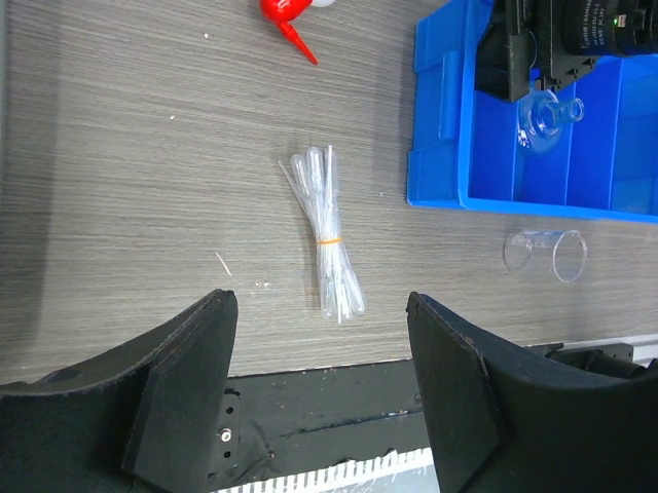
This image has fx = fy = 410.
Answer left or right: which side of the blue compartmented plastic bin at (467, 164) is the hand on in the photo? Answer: left
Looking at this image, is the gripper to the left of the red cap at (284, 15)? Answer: nope
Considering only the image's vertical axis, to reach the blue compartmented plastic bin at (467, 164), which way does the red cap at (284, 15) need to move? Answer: down
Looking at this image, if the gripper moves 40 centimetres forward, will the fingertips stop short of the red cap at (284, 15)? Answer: nope
